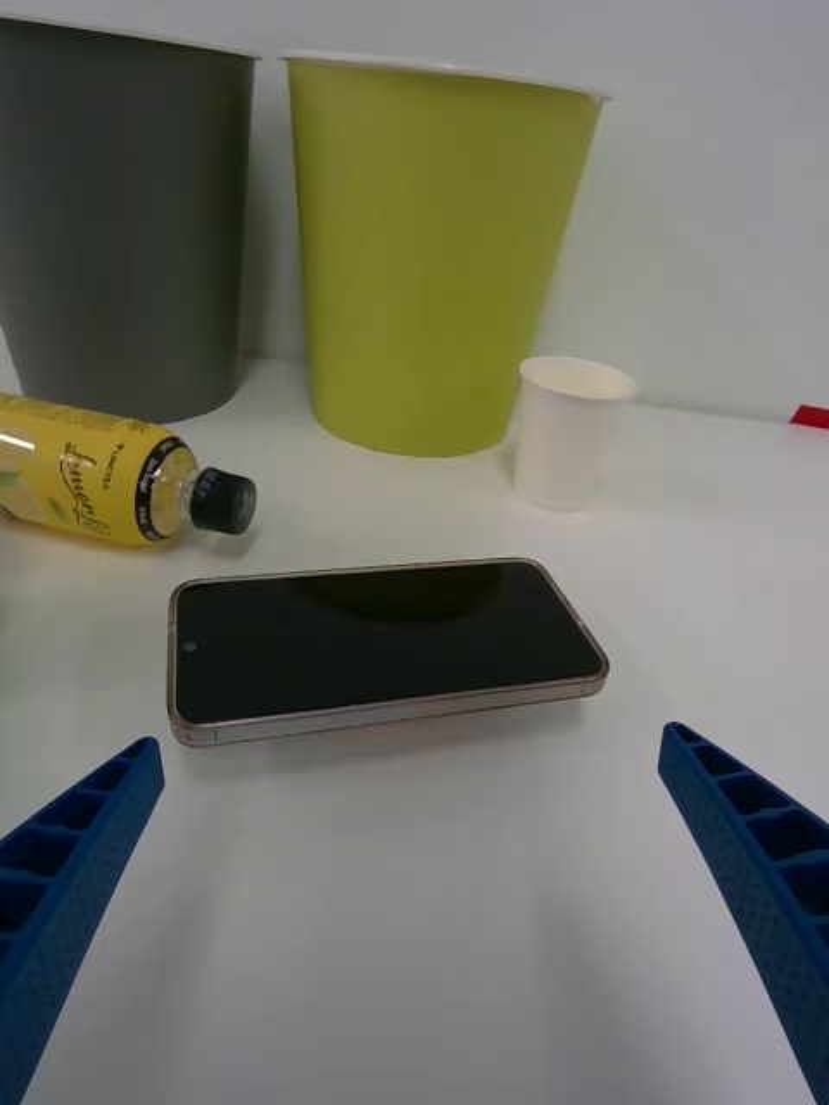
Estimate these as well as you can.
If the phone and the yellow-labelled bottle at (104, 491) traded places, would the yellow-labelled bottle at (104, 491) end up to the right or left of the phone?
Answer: Right.
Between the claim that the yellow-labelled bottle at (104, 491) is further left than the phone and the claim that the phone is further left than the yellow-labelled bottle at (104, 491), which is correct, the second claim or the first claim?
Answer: The first claim.
